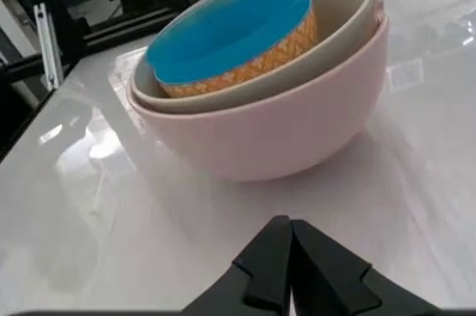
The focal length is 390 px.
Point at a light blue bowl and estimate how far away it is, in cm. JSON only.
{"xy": [227, 22], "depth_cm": 31.9}
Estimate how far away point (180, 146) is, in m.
0.24
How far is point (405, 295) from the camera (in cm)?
6.3
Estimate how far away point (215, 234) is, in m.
0.28
